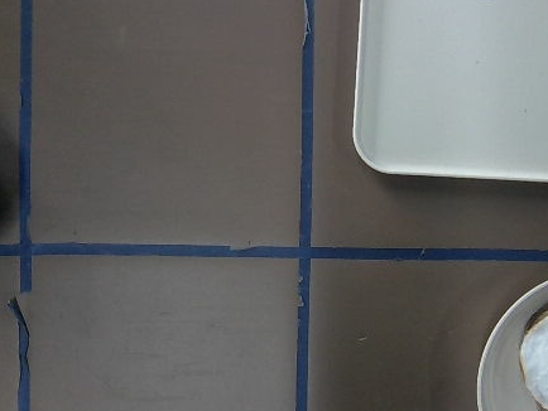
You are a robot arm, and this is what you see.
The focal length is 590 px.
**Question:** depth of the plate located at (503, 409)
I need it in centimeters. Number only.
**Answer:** 47.5

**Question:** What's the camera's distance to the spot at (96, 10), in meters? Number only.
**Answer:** 0.517

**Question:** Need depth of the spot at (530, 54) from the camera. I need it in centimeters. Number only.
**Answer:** 49.6

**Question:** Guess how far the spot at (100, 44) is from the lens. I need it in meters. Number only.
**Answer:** 0.516

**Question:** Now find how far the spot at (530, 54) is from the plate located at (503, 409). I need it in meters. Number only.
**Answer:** 0.301

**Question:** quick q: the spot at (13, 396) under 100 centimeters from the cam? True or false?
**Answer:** True

